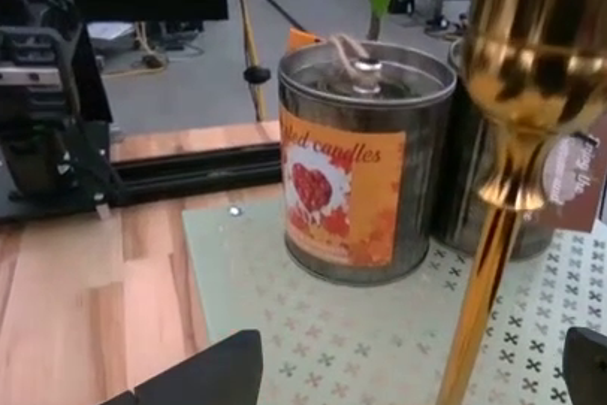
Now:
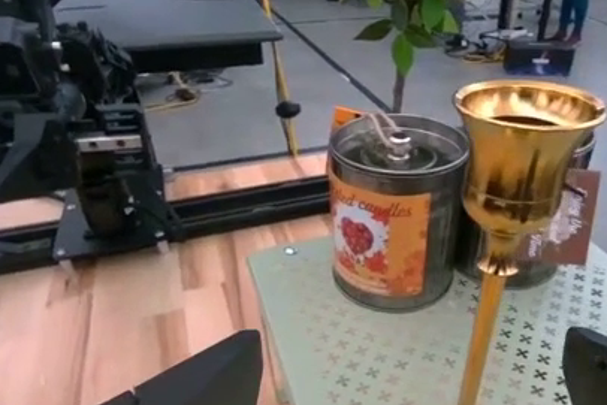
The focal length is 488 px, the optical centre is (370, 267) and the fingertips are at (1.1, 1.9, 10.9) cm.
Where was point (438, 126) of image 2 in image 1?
[418, 57]
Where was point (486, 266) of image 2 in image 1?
[497, 188]
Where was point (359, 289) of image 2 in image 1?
[314, 256]
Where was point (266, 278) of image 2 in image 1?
[202, 241]
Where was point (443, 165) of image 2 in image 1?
[422, 97]
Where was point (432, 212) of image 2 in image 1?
[407, 159]
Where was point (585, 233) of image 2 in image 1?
[594, 192]
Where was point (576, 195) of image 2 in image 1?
[586, 143]
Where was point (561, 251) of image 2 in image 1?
[563, 215]
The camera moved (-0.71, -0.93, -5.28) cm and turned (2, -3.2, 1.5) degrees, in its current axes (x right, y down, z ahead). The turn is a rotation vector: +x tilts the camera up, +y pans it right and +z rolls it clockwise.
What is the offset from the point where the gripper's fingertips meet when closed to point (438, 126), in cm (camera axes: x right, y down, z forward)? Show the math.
Same point in image 1: (418, 57)
Lens distortion: small
With the camera's turn undone = (418, 57) rotated by (-2, 3.2, -1.5) degrees = (440, 74)
Disparity in y = 74 - 126 = -52 px
Pixels from centre = 74 - 267 = -193 px
Depth = (focal length · move down - pixels from centre · move ahead) / disparity = (488 · (-0.93) - (-193) · (-5.28)) / (-52) = (-453.84 - 1019.04) / (-52) = -1472.88 / (-52) = 28.3 cm
Right of the camera = (x - centre x) · depth / focal length = (438 - 370) · 28.3 / 488 = 3.9 cm
Down from the camera = (y - centre y) · depth / focal length = (126 - 267) · 28.3 / 488 = -8.2 cm
From the fingertips = (right, down, depth) - fingertips = (3.9, -8.2, 28.3) - (1.1, 1.9, 10.9) = (2.8, -10.1, 17.4) cm
Between the fingers? no
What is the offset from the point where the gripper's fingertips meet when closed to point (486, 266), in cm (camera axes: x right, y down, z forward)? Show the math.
Same point in image 1: (497, 188)
Lens distortion: small
With the camera's turn undone = (497, 188) rotated by (-2, 3.2, -1.5) degrees = (524, 201)
Disparity in y = 201 - 266 = -65 px
Pixels from centre = 201 - 267 = -66 px
Depth = (focal length · move down - pixels from centre · move ahead) / disparity = (488 · (-0.93) - (-66) · (-5.28)) / (-65) = (-453.84 - 348.48) / (-65) = -802.32 / (-65) = 12.3 cm
Right of the camera = (x - centre x) · depth / focal length = (486 - 370) · 12.3 / 488 = 2.9 cm
Down from the camera = (y - centre y) · depth / focal length = (266 - 267) · 12.3 / 488 = 0.0 cm
From the fingertips = (right, down, depth) - fingertips = (2.9, 0.0, 12.3) - (1.1, 1.9, 10.9) = (1.8, -1.9, 1.4) cm
Between the fingers? no
